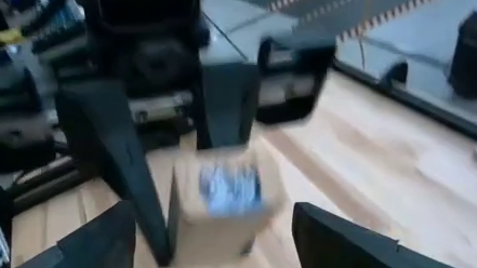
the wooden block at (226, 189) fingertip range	20 millimeters
